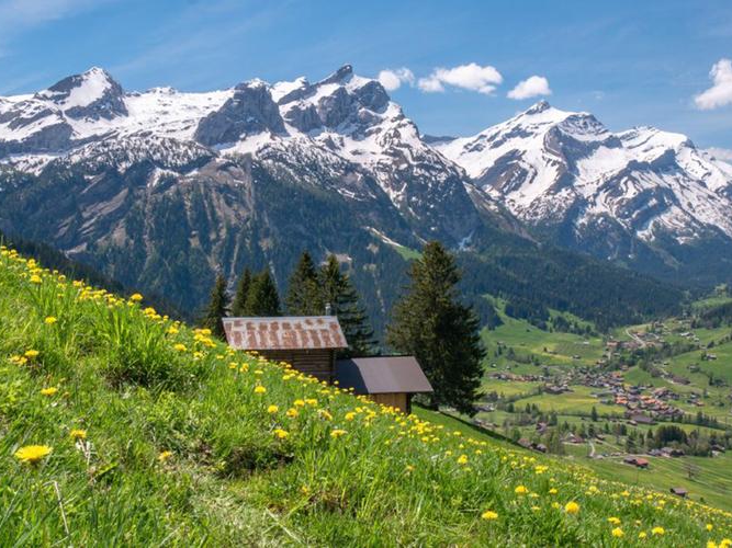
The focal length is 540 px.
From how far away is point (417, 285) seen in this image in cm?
6199

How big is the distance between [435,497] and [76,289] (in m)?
5.89

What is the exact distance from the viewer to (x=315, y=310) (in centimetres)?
7021

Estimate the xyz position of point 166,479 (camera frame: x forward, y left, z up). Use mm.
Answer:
(3873, 1431, -1476)

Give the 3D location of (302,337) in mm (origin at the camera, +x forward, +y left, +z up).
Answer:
(42074, 4939, -4911)

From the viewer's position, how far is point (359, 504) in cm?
435

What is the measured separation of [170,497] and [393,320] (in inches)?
2493

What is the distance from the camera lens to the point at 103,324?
617 cm

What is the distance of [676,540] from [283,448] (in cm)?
505

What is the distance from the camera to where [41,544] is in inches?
90.1

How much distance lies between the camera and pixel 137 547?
2.61m

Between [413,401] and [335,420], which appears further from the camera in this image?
[413,401]

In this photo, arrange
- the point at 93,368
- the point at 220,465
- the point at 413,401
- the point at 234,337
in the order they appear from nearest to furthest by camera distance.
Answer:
1. the point at 220,465
2. the point at 93,368
3. the point at 234,337
4. the point at 413,401

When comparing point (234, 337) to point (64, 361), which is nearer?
point (64, 361)

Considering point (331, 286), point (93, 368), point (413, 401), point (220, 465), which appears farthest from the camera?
point (331, 286)

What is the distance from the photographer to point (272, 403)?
600 centimetres

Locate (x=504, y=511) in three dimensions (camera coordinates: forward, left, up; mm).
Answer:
(5112, -1292, -2225)

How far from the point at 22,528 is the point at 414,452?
14.3 ft

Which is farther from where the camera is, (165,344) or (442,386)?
(442,386)

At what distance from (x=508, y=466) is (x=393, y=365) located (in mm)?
39886

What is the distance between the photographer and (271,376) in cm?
832

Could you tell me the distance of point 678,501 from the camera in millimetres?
14036

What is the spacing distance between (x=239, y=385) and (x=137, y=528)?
3438 mm
